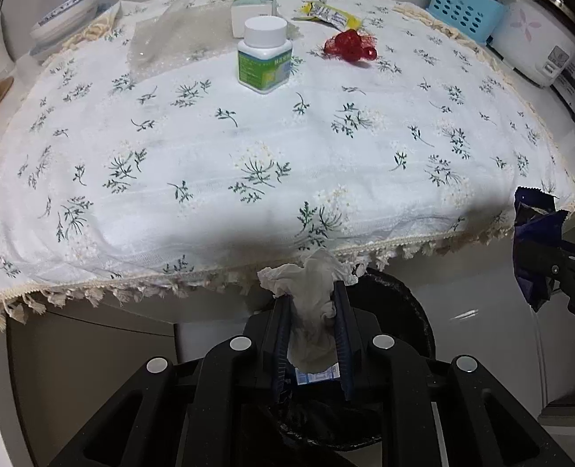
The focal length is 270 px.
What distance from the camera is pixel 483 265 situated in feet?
3.609

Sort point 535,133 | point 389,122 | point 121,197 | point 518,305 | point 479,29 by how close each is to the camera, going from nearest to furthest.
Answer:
point 121,197 → point 389,122 → point 535,133 → point 479,29 → point 518,305

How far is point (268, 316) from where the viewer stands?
3.98 inches

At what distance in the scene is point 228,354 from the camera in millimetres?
75

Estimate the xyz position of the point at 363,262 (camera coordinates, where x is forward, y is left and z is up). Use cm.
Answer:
(27.5, -7.8, -3.1)

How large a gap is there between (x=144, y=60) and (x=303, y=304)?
0.336 metres

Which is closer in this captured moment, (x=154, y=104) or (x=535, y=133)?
(x=154, y=104)

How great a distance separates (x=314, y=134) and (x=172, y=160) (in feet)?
0.380

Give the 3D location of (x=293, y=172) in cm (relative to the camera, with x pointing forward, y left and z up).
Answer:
(19.4, -0.4, 4.4)

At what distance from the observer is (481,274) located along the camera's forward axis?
108.2 centimetres

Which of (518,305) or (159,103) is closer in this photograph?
(159,103)

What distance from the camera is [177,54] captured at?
0.258 meters

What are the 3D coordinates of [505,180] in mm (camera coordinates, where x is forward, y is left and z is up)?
(215, -227, 55)

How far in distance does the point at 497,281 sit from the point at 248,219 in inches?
56.25

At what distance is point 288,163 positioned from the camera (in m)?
0.198

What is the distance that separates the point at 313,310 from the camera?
109 mm

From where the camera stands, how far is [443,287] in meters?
1.048

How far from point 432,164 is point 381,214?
8.2 cm

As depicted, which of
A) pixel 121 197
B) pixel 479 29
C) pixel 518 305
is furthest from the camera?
pixel 518 305

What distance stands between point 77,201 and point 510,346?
5.335 ft

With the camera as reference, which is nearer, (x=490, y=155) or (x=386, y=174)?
(x=386, y=174)

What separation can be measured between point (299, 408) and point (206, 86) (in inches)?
18.55

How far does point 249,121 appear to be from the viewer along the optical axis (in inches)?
8.52
